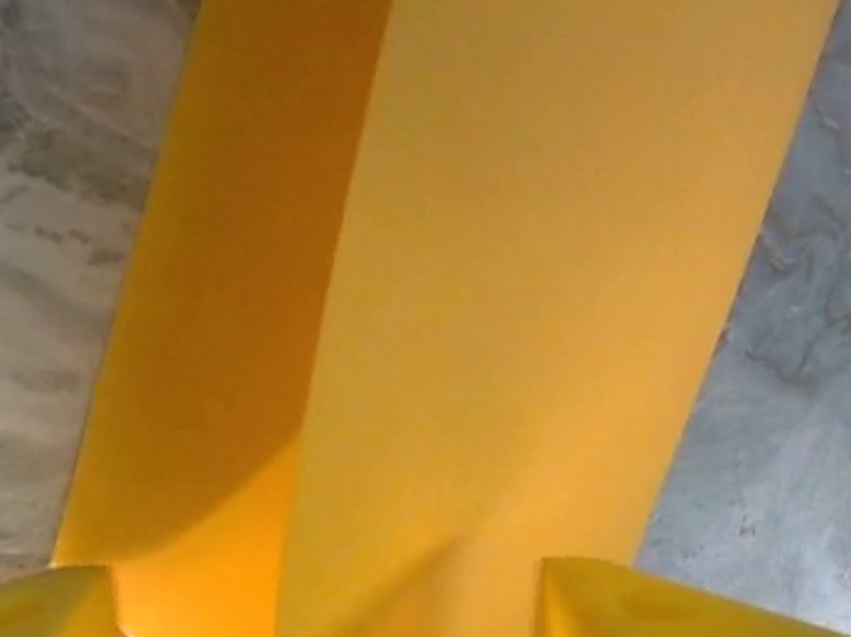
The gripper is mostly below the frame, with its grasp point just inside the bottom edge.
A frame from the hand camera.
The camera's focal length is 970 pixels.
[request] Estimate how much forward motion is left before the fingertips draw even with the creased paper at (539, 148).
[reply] 0.015 metres
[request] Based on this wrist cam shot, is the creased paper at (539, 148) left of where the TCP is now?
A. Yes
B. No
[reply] B.
